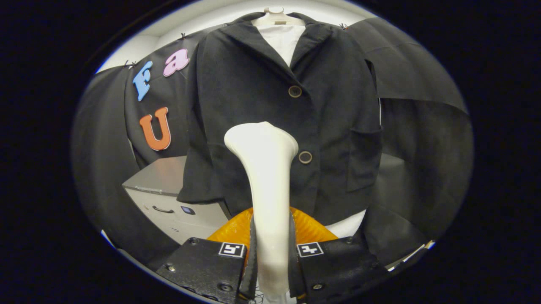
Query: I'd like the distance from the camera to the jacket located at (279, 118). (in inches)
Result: About 8.5 inches
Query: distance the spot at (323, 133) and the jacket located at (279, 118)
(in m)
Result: About 0.085 metres
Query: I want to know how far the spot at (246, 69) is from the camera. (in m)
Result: About 0.184 metres
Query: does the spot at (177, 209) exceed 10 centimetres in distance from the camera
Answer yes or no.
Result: Yes
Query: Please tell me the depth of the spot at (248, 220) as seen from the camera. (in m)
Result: About 0.108 metres
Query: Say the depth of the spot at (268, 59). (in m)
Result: About 0.162 metres
